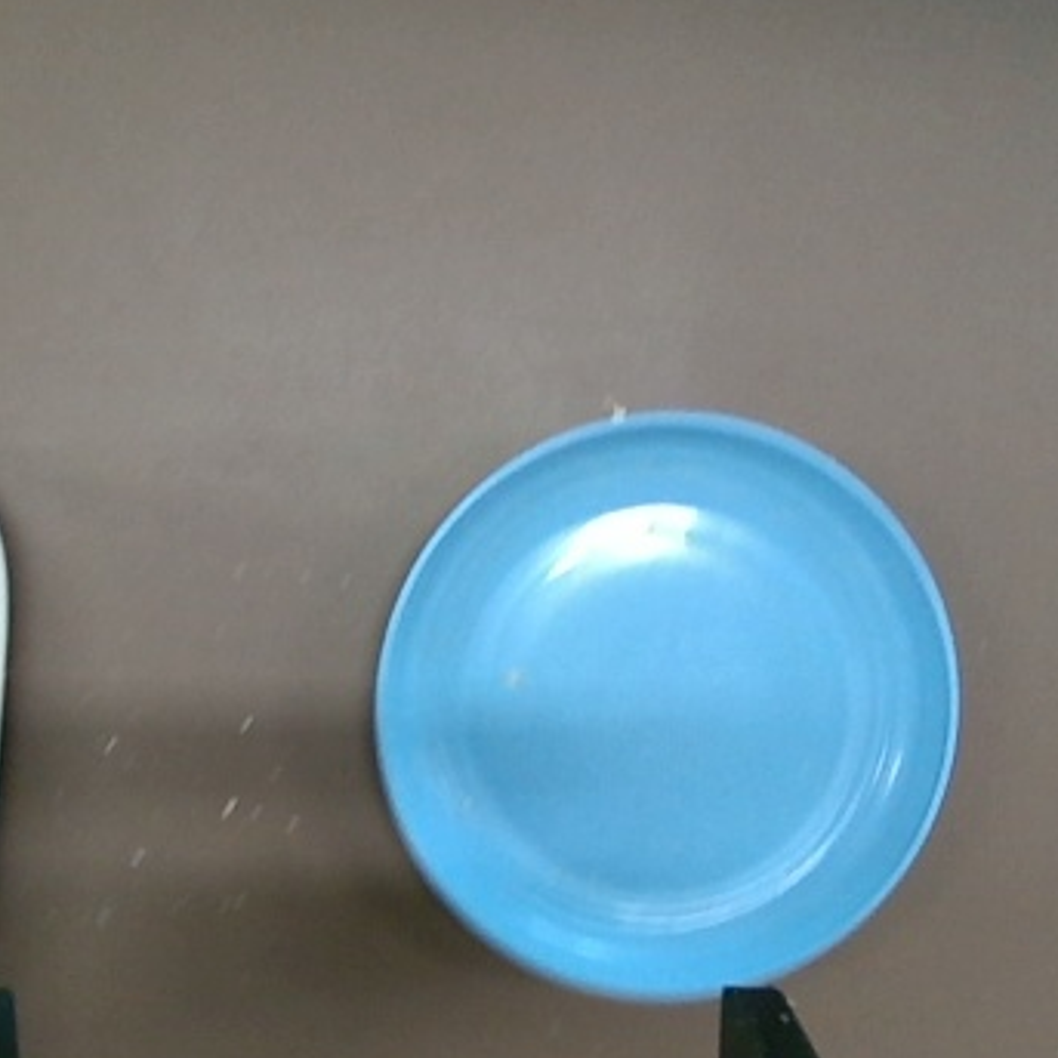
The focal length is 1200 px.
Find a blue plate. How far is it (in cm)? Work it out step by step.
Pixel: (667, 680)
Opposite edges: (667, 414), (667, 997)
Span in the image = 997 − 414 = 583 px
Actual span ≈ 20.0 cm
Depth = focal length × actual span / span in the image = 1200 × 20.0 / 583 = 41.2 cm
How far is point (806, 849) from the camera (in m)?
0.421
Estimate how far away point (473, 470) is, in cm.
42.2
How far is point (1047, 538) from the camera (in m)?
0.436
